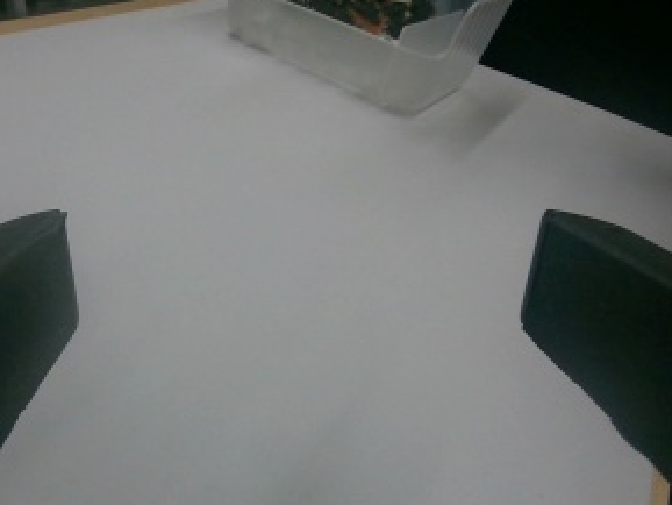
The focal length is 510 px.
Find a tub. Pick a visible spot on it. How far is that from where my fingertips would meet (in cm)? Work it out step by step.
Where the fingertips would meet: at (289, 225), depth ≈ 10.8 cm
Tub: at (377, 57), depth ≈ 40.3 cm
Ahead = object depth − fingertip depth = 40.3 − 10.8 = 29.5 cm
Right of the fingertips ≈ 8.3 cm
Down from the fingertips ≈ -14.7 cm
Total distance = √(ahead² + right² + down²) = √(29.5² + 8.3² + (-14.7)²) = 34.0 cm
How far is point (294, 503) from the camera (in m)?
0.172
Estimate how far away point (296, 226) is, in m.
0.287
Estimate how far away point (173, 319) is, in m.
0.221
